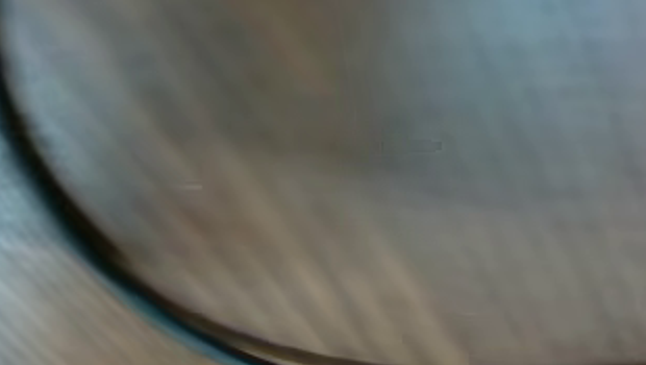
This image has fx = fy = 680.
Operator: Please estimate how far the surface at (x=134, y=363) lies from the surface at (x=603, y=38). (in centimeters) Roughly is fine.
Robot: 10 cm.
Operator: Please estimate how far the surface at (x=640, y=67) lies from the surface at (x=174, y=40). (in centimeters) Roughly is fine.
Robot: 7 cm.
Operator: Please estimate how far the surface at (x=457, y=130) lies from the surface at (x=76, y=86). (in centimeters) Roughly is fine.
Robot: 6 cm.
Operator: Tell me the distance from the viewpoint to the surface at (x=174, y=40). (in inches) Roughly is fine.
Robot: 4 in.
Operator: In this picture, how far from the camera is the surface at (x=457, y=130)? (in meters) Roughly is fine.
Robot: 0.11 m.
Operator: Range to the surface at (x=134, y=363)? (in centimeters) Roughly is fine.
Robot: 13 cm.
